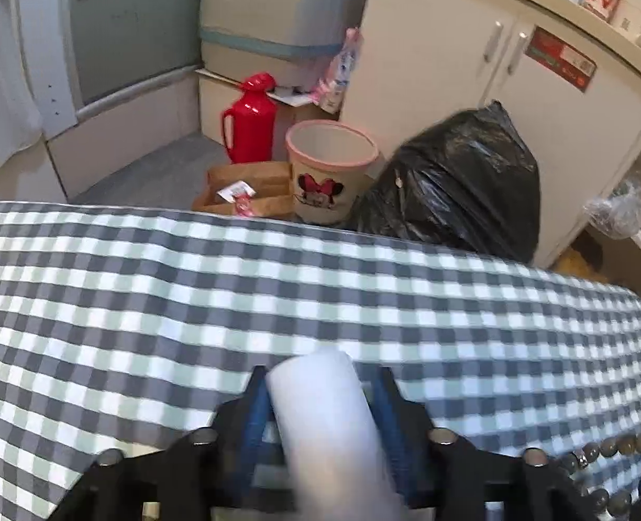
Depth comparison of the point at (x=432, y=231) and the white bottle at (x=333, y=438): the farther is the point at (x=432, y=231).
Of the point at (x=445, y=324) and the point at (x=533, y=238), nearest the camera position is the point at (x=445, y=324).
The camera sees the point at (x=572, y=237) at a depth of 598 millimetres.
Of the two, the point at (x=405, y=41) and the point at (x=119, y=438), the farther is the point at (x=405, y=41).
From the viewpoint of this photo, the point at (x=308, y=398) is 88 millimetres away.
